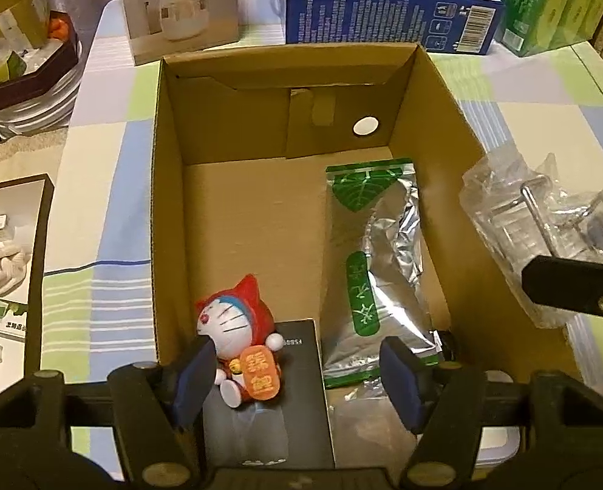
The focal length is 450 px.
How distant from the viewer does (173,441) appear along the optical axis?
0.228ft

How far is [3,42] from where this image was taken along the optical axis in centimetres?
77.7

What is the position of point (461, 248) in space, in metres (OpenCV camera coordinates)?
(0.123, 0.003, 0.332)

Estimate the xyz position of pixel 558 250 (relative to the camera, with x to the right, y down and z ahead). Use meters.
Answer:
(0.109, 0.003, 0.170)

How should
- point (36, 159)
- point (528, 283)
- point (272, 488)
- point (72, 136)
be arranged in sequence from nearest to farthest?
point (272, 488)
point (528, 283)
point (72, 136)
point (36, 159)

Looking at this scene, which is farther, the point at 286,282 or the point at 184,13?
the point at 184,13

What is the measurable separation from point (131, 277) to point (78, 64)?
0.86 meters

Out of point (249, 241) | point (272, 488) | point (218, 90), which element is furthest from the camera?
point (249, 241)

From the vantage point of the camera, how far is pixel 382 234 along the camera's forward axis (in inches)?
13.75

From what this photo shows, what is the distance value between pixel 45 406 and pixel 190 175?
14.30 inches

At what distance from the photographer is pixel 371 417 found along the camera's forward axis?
0.906 feet

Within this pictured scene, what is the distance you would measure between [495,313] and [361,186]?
0.486 feet

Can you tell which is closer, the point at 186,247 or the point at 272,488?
the point at 272,488

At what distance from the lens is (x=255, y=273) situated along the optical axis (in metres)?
0.38

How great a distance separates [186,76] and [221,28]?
0.712 ft

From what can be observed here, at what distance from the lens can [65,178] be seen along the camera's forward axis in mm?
410

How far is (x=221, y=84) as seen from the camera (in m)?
0.35

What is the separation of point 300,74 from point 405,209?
0.14 m

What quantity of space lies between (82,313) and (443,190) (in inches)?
12.30

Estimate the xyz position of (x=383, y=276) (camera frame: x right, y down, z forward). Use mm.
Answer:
(60, 23, 329)

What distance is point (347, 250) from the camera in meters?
0.34

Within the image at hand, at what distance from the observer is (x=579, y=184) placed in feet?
1.50

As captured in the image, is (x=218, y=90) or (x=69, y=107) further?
(x=69, y=107)
